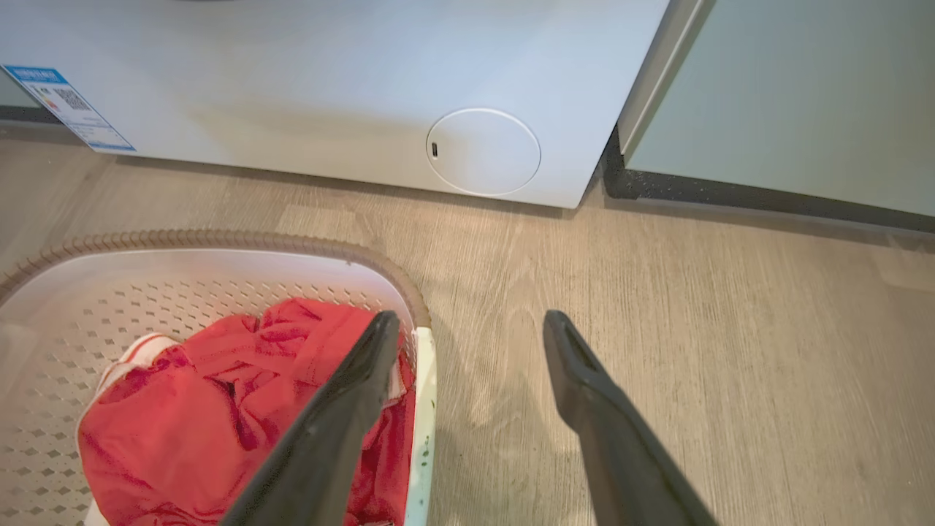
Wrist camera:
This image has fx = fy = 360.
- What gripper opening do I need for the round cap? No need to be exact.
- 11 cm
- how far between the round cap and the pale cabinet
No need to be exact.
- 26 cm
